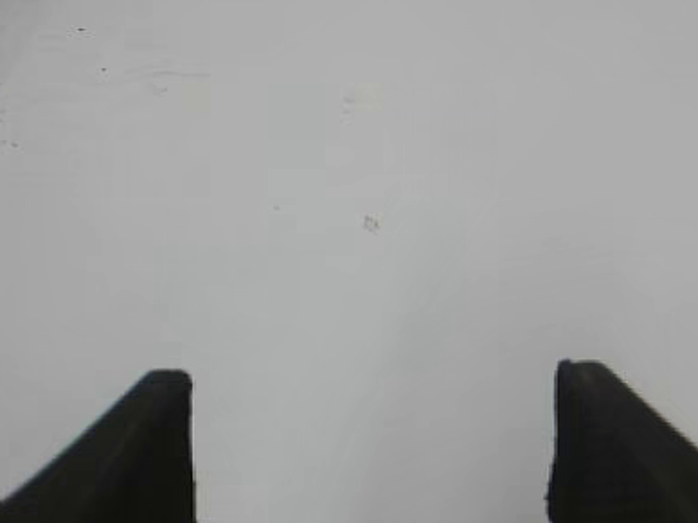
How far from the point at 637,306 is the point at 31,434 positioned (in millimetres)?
264

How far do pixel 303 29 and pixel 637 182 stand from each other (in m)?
0.20

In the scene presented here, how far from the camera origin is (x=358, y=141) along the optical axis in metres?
0.45

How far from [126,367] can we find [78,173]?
0.11 meters

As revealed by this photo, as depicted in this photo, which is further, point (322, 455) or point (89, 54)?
point (89, 54)

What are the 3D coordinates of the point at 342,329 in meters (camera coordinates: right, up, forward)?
(-0.003, -0.030, 0.388)

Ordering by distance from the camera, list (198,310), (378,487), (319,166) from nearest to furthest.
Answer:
1. (378,487)
2. (198,310)
3. (319,166)

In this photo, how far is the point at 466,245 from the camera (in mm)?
416

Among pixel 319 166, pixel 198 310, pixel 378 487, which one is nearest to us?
pixel 378 487

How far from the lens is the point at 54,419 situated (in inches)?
14.20

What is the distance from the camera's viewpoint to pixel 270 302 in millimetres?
395

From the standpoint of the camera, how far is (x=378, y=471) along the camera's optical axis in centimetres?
35.1

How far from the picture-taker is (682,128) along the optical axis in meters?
0.46

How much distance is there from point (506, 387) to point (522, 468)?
36mm

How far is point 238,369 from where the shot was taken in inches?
14.78

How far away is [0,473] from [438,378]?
17.6cm

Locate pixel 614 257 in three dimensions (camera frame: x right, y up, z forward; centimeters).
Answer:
(12.6, 0.2, 41.4)

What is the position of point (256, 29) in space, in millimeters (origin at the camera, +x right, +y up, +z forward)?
(-52, 131, 499)

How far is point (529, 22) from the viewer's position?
51.0 cm

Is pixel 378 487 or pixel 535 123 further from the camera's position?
pixel 535 123

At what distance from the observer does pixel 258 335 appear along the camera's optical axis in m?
0.39

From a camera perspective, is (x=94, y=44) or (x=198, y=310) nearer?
(x=198, y=310)

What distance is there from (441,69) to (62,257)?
0.22 metres
